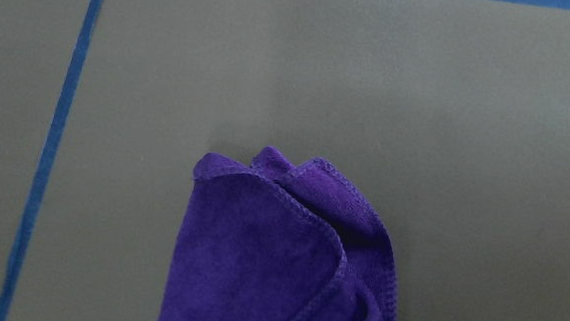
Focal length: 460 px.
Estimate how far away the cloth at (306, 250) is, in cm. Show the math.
Real size ≈ 12.4 cm
Edges: (174, 250), (391, 250)
Apparent size = 391 - 174 = 217 px
Depth = focal length × real size / apparent size = 460 × 12.4 / 217 = 26.3 cm
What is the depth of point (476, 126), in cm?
28.7
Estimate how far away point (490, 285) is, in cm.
26.5
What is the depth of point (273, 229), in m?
0.253
